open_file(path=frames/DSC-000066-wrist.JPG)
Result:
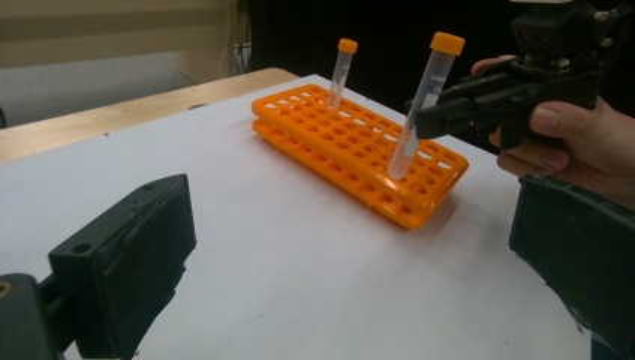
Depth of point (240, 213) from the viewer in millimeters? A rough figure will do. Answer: 310 millimeters
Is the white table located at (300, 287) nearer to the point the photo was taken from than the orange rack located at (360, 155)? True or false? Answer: true
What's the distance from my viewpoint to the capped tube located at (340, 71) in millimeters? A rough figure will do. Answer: 387 millimeters
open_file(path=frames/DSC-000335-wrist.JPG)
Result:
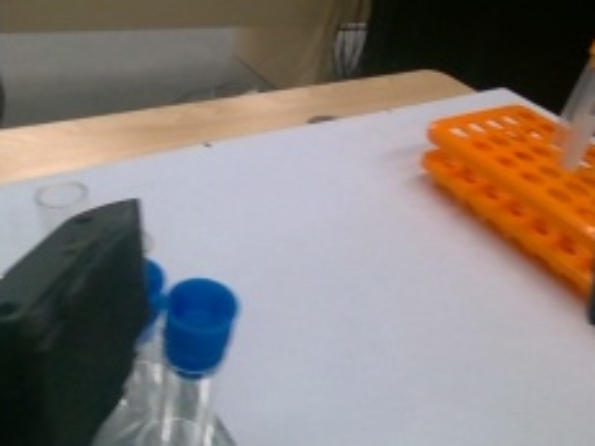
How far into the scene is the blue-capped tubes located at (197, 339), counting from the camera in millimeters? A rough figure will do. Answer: 117 millimeters
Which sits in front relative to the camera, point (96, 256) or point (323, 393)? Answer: point (96, 256)
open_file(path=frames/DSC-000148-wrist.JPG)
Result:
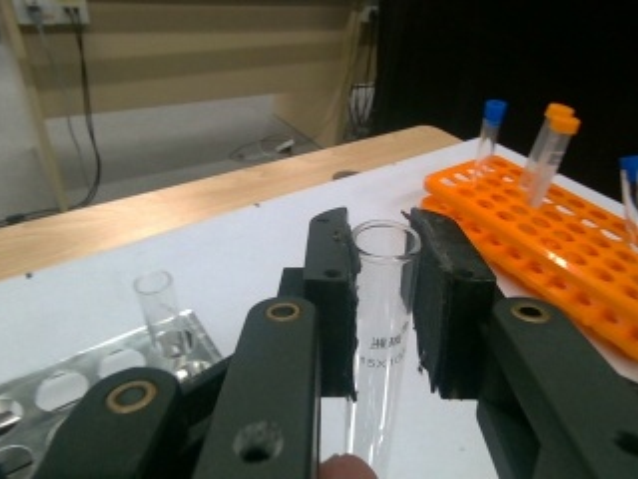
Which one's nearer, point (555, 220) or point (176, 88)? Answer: point (555, 220)
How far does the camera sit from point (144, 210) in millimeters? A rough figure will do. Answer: 445 millimeters
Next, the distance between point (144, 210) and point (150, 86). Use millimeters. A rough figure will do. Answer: 1167 millimeters
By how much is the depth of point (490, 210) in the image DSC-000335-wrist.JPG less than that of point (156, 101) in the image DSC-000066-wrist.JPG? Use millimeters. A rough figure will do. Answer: 99 millimeters
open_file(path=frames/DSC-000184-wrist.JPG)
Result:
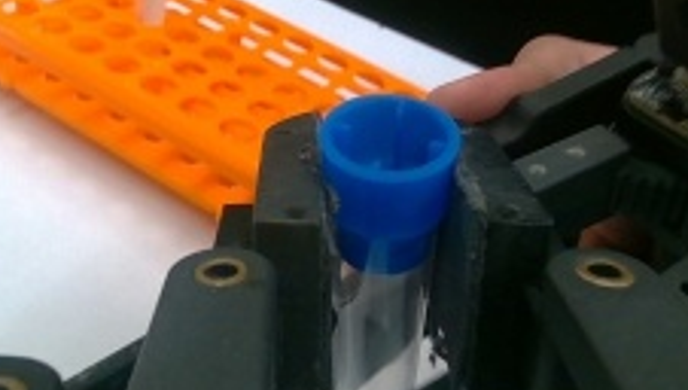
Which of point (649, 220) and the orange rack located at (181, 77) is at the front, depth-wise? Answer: point (649, 220)
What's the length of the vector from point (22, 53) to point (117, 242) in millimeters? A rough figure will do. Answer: 106 millimeters
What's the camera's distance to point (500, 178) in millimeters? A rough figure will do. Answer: 89 millimeters
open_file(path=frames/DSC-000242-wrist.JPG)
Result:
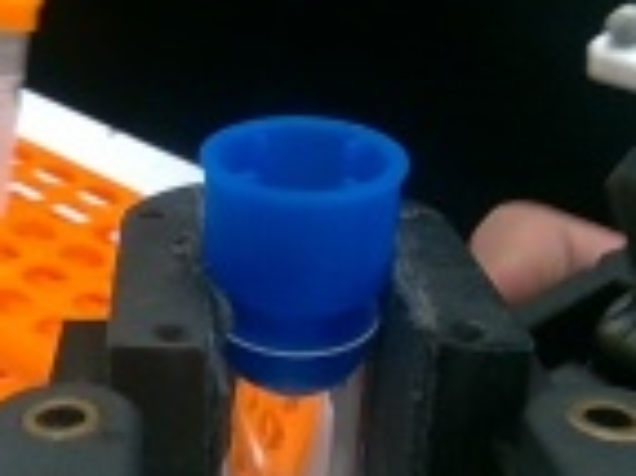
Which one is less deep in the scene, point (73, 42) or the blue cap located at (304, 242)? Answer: the blue cap located at (304, 242)
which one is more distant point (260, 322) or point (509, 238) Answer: point (509, 238)
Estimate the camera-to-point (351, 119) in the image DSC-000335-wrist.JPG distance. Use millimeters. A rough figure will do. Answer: 507 millimeters
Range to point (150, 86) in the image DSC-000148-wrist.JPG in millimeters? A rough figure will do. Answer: 1442 millimeters
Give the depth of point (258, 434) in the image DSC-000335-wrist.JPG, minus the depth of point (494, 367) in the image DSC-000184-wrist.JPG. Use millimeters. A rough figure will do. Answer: 161 millimeters
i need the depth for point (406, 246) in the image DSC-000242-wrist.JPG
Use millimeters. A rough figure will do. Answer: 101 millimeters
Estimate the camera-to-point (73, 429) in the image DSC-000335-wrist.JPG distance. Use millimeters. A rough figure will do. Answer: 69 millimeters
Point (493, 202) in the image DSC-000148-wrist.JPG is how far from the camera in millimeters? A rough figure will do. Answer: 395 millimeters
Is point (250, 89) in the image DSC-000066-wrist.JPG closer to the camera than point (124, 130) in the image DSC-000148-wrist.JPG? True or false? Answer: true
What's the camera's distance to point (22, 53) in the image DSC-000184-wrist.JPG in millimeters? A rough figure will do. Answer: 305 millimeters
